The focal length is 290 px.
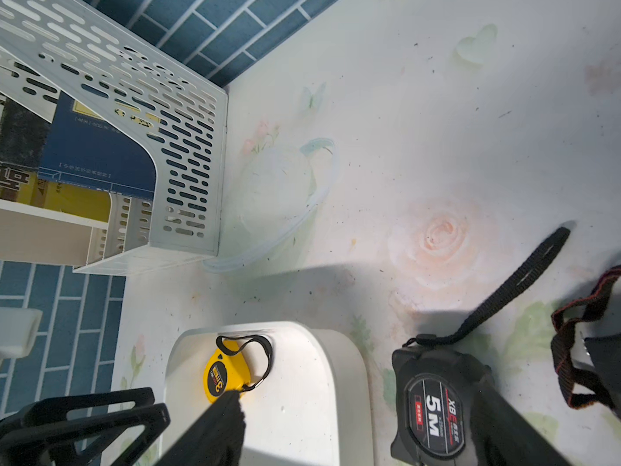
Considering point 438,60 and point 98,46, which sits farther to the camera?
point 98,46

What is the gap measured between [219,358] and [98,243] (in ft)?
1.089

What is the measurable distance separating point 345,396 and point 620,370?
161 mm

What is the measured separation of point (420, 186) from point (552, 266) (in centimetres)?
11.6

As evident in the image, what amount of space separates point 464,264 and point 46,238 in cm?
64.1

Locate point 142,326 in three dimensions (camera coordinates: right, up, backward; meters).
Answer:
(-0.305, -0.160, -0.591)

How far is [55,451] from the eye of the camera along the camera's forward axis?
184mm

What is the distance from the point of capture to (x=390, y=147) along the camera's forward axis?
0.284 meters

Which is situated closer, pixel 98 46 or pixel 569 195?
pixel 569 195

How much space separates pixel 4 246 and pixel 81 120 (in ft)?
0.879

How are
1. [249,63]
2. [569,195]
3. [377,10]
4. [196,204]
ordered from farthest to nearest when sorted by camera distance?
[249,63] > [196,204] > [377,10] > [569,195]

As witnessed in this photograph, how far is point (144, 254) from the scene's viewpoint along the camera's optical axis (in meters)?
0.448

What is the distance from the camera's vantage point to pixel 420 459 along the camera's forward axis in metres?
0.181

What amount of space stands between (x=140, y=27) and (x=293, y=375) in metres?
0.509

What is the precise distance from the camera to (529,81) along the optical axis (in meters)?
0.208

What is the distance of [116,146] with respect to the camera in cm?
42.2

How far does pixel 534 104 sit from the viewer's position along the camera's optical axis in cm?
20.2

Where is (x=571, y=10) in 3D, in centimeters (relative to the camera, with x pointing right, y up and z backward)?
(19.6, 15.6, -19.5)

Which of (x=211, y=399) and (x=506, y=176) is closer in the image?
(x=506, y=176)

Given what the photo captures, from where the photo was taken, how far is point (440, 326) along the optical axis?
22.3 centimetres

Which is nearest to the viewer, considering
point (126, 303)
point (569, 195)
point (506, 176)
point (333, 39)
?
point (569, 195)

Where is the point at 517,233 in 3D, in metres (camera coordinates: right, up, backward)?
(0.152, -0.001, -0.196)

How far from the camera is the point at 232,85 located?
52.2 centimetres
